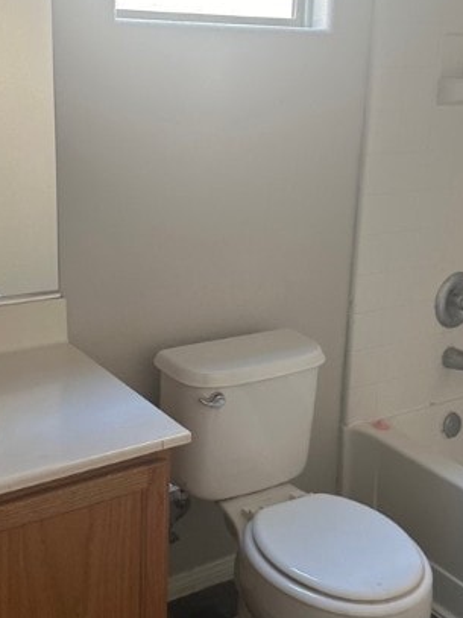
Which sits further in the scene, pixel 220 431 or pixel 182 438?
pixel 220 431

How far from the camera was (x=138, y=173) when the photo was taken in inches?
72.7

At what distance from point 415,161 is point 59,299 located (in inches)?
43.7

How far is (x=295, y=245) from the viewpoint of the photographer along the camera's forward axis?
2163 mm

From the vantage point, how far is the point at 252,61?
1928mm

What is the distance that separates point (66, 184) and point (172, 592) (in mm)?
1175

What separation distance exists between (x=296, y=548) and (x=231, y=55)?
1129 mm

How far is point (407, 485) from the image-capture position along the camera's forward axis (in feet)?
7.51

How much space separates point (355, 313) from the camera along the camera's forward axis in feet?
7.61

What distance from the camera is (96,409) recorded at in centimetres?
149

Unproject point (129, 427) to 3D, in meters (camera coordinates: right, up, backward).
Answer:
(-0.18, -0.21, -1.41)

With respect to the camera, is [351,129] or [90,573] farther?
[351,129]

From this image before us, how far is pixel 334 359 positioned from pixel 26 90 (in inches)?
46.2

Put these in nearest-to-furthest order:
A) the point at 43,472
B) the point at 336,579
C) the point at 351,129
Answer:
the point at 43,472 < the point at 336,579 < the point at 351,129

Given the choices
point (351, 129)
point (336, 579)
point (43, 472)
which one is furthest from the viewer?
point (351, 129)

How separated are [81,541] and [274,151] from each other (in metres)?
1.10

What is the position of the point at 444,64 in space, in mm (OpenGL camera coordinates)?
(604, 697, -2281)

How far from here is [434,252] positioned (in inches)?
95.8

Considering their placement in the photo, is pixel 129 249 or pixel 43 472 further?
pixel 129 249

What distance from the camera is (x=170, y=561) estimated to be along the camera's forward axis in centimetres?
221

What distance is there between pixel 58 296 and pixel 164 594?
2.22 feet

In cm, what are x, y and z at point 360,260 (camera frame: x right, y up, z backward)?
(36, 14, -228)

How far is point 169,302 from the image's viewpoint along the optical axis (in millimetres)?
1999
